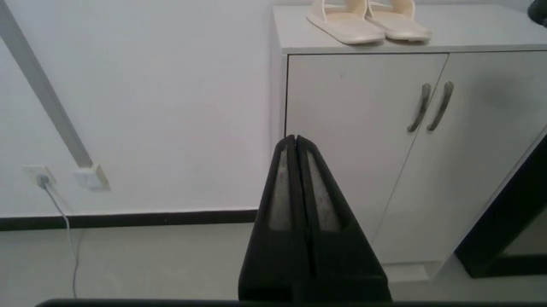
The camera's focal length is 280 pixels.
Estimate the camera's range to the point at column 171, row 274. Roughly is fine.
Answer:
Somewhere near 77 centimeters.
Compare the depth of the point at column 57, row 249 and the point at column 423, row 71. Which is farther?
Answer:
It's the point at column 57, row 249.
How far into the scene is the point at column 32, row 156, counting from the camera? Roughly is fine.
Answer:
69 centimeters, roughly.
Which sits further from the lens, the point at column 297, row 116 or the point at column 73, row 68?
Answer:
That's the point at column 73, row 68.
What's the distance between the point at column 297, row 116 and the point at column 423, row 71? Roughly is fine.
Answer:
roughly 18 centimeters
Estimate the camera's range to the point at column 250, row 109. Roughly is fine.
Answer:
The point at column 250, row 109 sits about 65 centimeters away.
